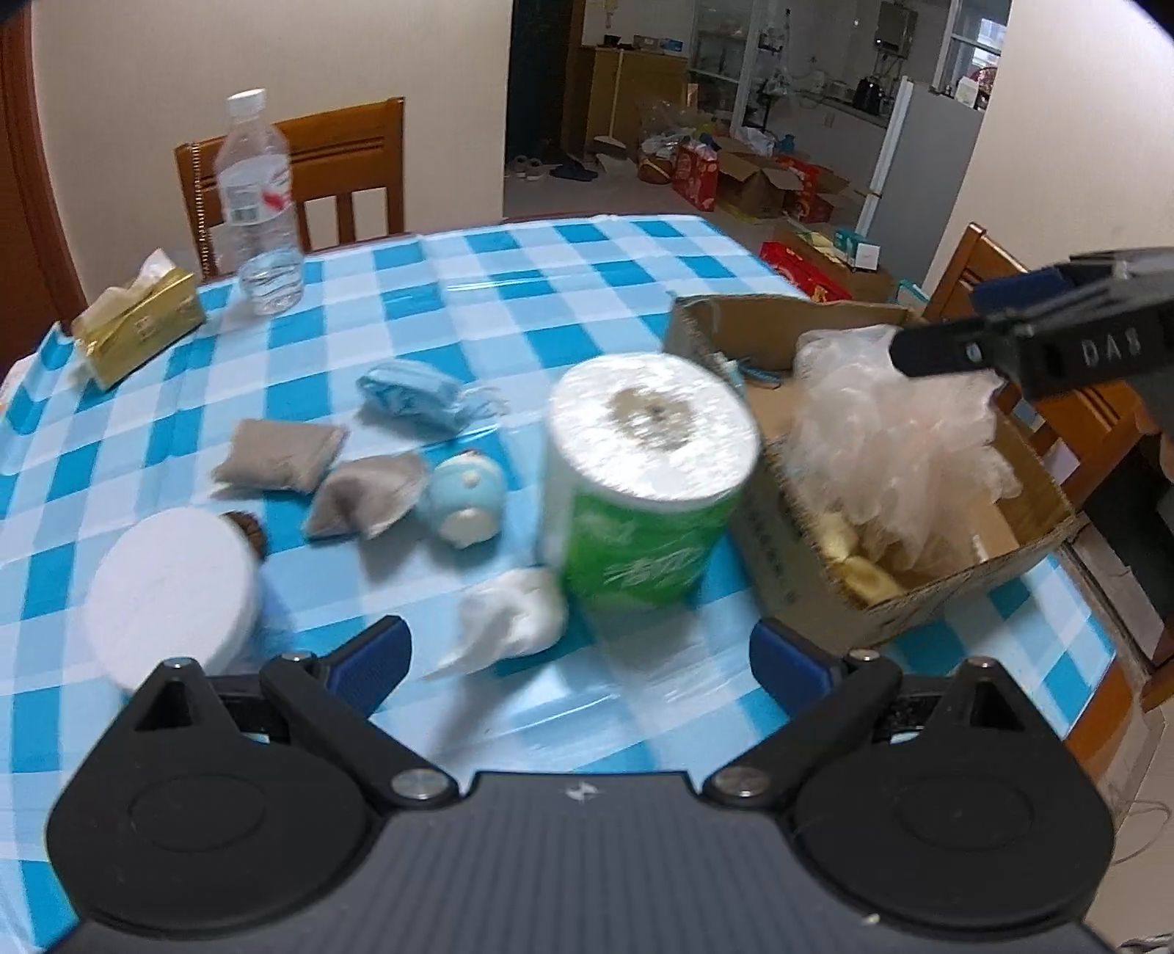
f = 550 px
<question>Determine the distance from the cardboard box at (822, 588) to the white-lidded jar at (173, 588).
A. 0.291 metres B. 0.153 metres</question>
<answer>A</answer>
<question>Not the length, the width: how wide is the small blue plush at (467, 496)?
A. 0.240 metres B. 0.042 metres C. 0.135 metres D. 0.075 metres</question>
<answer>B</answer>
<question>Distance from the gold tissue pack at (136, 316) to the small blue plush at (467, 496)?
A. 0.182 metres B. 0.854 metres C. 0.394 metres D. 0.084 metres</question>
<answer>C</answer>
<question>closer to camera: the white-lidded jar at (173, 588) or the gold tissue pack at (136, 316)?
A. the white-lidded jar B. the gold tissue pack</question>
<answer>A</answer>
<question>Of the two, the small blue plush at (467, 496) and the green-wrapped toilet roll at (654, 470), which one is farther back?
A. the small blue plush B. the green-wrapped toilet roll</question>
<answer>A</answer>
